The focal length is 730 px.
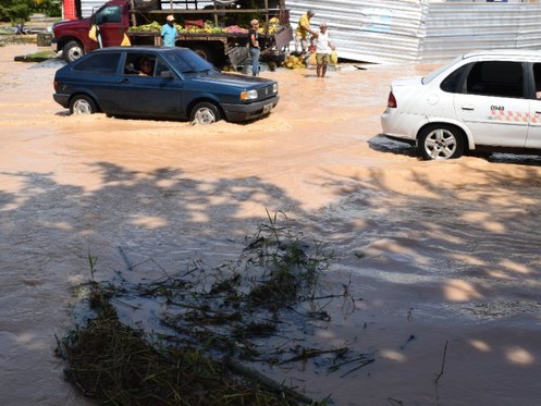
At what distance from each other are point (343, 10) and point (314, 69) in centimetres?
260

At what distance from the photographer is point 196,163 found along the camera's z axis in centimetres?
1022

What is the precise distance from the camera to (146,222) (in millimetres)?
7401

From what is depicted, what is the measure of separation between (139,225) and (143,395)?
11.6 ft

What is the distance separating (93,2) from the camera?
29598mm

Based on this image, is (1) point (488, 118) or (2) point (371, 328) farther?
(1) point (488, 118)

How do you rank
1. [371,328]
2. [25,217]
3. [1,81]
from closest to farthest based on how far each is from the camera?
[371,328] → [25,217] → [1,81]

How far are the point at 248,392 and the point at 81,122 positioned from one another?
33.3ft

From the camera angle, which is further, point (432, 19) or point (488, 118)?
point (432, 19)

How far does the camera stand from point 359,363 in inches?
177

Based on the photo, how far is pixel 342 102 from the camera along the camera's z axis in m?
16.3

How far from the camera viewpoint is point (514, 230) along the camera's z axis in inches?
283

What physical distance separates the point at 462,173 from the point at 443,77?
4.40 ft

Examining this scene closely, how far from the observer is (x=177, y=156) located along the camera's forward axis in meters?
10.7

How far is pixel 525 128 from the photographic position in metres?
9.32

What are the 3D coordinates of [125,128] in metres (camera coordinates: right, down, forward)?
(-2.55, -1.31, 12.66)

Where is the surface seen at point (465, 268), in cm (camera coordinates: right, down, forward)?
(162, 54, 616)

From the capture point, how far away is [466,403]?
4.08 metres

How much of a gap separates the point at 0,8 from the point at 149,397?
5187 cm

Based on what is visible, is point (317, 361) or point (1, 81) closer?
point (317, 361)

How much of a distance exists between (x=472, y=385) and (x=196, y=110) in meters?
9.22

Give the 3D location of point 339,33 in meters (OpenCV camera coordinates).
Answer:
(2.23, -5.56, 23.81)

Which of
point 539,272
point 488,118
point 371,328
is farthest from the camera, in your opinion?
point 488,118
